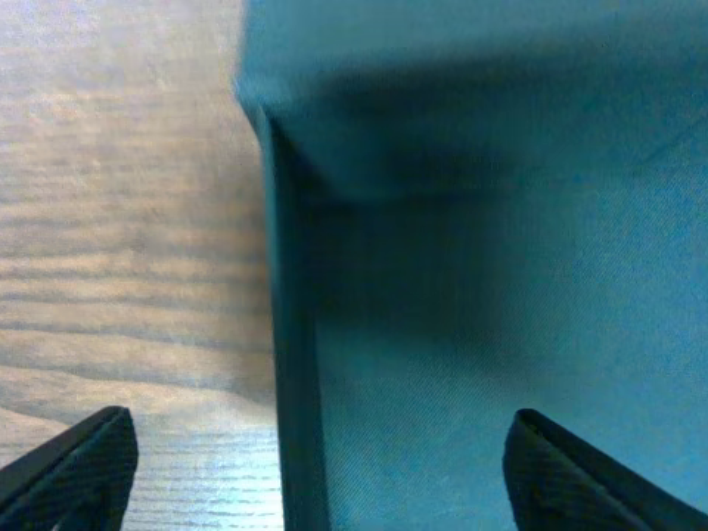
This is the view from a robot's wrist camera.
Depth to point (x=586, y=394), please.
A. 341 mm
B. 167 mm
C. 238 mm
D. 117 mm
B
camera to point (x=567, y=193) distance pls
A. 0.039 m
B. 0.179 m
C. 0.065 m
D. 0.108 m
B
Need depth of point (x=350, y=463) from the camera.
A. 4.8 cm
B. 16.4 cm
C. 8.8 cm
B
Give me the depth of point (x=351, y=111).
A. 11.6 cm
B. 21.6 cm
A
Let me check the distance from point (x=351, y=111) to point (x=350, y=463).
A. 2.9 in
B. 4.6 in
B
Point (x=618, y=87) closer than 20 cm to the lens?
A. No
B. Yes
B
